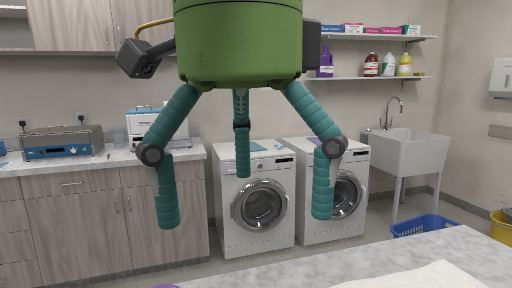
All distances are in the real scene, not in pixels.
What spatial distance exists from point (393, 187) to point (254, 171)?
2.050 meters

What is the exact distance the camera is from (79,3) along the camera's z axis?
1773 millimetres

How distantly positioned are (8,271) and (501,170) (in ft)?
13.220

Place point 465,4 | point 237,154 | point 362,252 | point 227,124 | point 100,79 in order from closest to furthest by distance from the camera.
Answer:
1. point 237,154
2. point 362,252
3. point 100,79
4. point 227,124
5. point 465,4

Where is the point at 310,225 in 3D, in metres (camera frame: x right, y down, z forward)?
(0.462, 0.691, 2.318)

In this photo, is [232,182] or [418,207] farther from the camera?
[418,207]

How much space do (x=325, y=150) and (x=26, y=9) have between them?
7.587ft

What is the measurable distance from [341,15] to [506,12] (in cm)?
143.5

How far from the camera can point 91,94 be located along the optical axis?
219.1cm

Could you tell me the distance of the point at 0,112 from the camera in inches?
80.80

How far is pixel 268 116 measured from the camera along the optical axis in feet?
8.662

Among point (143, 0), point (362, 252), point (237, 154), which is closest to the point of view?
point (237, 154)

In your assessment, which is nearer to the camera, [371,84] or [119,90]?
[119,90]

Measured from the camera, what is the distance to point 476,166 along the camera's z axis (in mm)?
2806

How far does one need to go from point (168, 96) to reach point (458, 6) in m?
3.084

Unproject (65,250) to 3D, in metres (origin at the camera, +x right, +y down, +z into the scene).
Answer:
(-1.260, 0.704, 1.809)

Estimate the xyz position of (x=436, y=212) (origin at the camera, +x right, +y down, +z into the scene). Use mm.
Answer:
(1805, 685, 2735)

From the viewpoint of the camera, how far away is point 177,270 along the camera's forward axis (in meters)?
2.097

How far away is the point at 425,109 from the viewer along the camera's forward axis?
3.143 m

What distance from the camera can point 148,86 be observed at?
229.3 cm

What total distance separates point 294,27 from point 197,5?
0.055 metres

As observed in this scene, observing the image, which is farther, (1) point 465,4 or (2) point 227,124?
(1) point 465,4

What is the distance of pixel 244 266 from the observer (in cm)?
212.8
